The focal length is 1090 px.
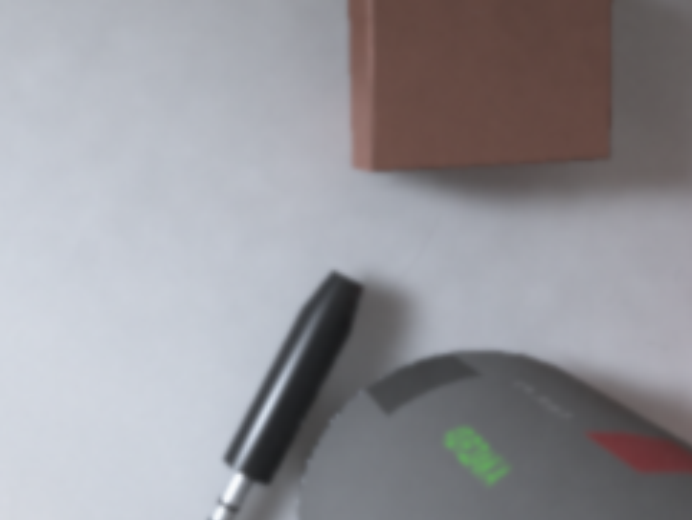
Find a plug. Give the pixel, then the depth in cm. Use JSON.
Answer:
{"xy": [285, 397], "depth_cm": 15.9}

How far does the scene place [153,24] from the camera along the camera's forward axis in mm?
156

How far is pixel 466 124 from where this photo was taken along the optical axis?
5.98 inches

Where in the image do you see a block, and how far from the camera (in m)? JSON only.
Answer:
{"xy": [480, 58], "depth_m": 0.151}

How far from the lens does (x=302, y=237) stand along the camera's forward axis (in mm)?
165

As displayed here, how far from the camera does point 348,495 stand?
141 mm
